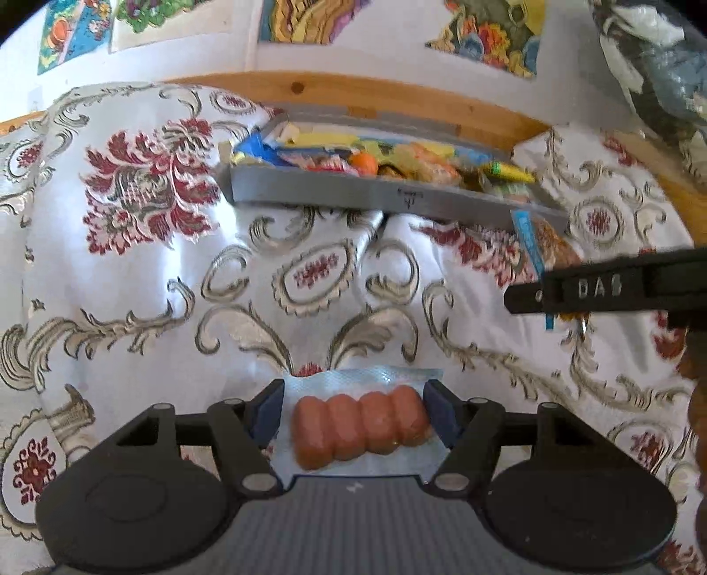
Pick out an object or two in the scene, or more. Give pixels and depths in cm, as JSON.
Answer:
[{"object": "tray", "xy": [376, 194], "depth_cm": 28.9}]

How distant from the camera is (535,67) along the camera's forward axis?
458 mm

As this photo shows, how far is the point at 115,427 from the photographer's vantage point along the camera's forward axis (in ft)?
0.420

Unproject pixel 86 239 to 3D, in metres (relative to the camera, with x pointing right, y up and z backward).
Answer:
(-0.210, 0.053, -0.187)

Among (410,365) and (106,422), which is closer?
(106,422)

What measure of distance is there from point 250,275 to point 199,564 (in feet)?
0.783

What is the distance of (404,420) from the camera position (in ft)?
0.416

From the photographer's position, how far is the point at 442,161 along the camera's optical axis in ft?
1.130

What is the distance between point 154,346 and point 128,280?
0.199 feet

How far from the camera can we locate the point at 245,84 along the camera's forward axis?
15.98 inches

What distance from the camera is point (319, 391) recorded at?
0.466ft

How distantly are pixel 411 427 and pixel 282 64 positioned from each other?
587 millimetres

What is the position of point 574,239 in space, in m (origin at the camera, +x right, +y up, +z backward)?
(0.240, 0.075, -0.298)

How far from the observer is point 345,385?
0.477ft

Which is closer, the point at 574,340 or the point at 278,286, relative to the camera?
the point at 278,286

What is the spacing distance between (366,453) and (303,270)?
0.526 ft

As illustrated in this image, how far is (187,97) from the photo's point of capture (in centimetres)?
30.2

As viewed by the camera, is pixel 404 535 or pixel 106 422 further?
pixel 106 422
